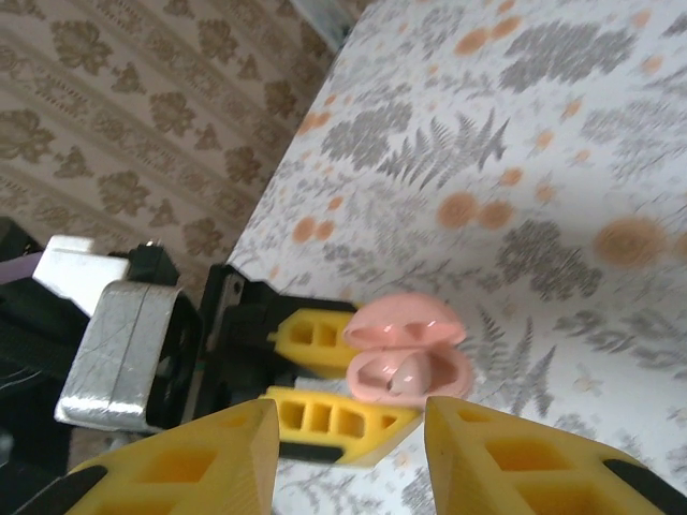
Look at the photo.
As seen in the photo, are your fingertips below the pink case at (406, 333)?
Yes.

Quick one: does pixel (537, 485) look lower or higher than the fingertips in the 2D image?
Lower.

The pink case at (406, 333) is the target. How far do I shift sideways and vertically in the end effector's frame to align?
Right by 2.2 centimetres, down by 2.2 centimetres.

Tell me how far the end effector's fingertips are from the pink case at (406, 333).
7.0 centimetres.

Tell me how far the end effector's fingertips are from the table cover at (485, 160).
36.2 centimetres.

